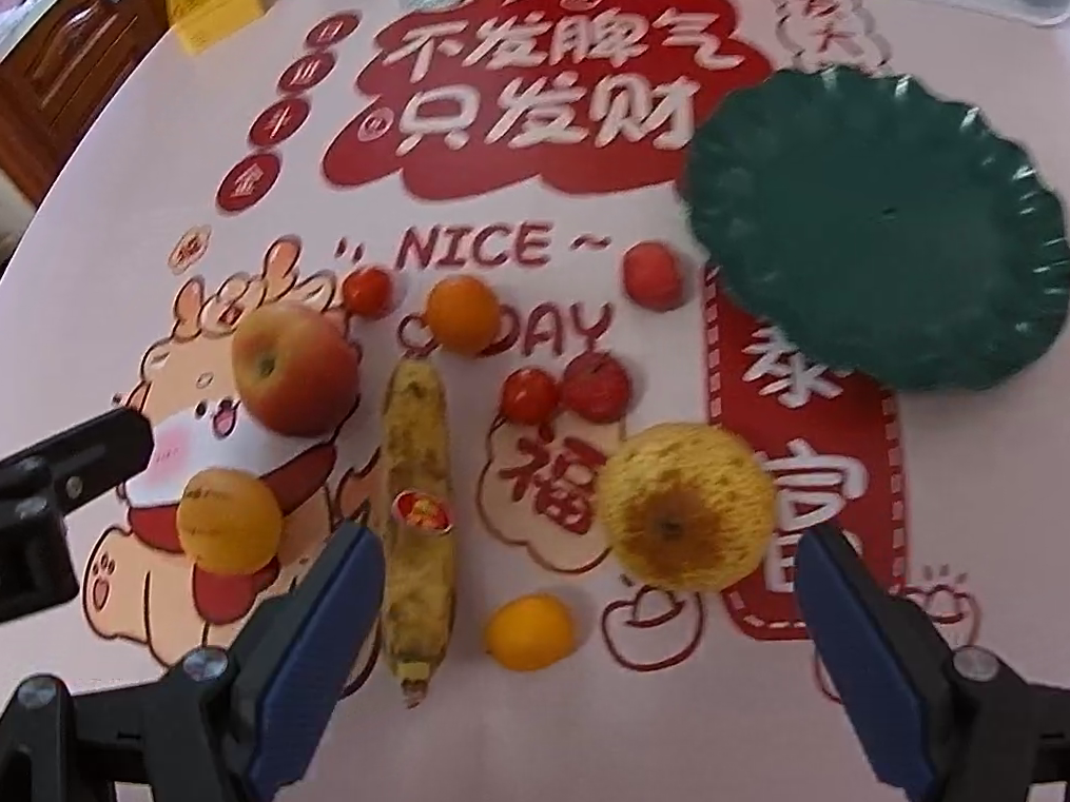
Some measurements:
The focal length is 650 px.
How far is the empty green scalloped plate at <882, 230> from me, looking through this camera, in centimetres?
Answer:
33.3
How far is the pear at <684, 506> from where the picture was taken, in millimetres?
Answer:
225
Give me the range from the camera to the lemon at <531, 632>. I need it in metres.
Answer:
0.234
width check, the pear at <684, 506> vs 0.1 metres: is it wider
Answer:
Nope.
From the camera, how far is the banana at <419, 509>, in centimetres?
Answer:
25.5
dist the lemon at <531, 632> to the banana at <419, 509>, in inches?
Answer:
2.7
